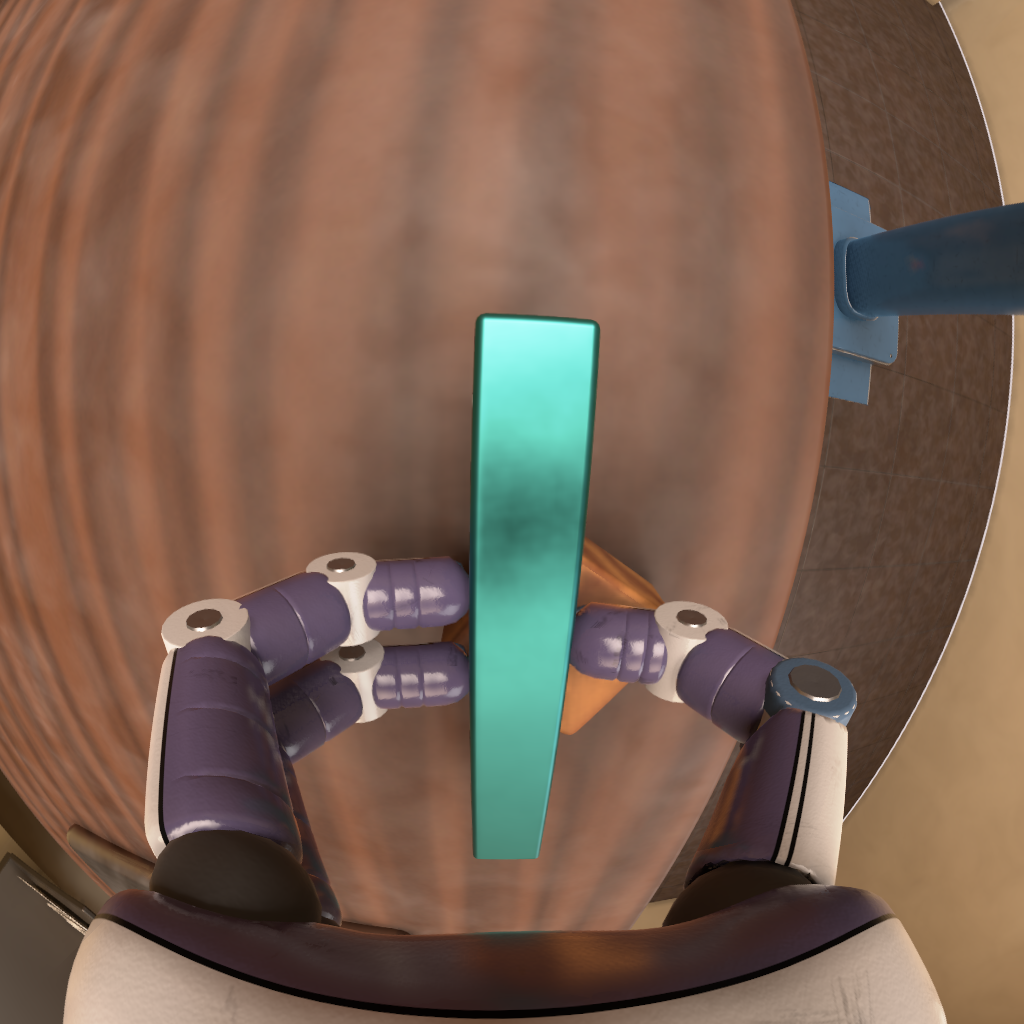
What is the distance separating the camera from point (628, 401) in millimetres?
125

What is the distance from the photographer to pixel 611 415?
12.6cm

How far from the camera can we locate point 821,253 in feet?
0.36

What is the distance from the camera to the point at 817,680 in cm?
7.1

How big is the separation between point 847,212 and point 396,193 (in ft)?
3.45

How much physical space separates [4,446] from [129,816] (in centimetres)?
27.1

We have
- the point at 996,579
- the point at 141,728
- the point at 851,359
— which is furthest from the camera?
the point at 996,579

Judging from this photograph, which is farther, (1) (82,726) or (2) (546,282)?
(1) (82,726)

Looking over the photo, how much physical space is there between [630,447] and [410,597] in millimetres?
76

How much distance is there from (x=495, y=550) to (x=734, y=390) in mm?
91

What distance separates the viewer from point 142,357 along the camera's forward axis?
0.11m

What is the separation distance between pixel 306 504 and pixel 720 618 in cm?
12.1

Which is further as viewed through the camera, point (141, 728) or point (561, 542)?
point (141, 728)

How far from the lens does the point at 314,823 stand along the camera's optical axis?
0.18 metres

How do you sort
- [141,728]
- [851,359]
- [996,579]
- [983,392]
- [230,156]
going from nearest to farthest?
[230,156] < [141,728] < [851,359] < [983,392] < [996,579]

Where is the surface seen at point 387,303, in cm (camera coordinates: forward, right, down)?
(11.4, -3.5, -5.8)

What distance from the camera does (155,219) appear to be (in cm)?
9.8

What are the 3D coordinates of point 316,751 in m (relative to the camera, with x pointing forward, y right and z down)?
(0.163, -0.084, 0.102)

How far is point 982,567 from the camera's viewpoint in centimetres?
119.1

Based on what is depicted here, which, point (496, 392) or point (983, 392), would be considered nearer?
point (496, 392)

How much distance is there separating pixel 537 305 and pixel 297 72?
12.0cm

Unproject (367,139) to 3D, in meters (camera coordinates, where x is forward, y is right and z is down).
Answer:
(0.098, -0.043, -0.110)

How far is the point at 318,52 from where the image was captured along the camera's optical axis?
0.08m
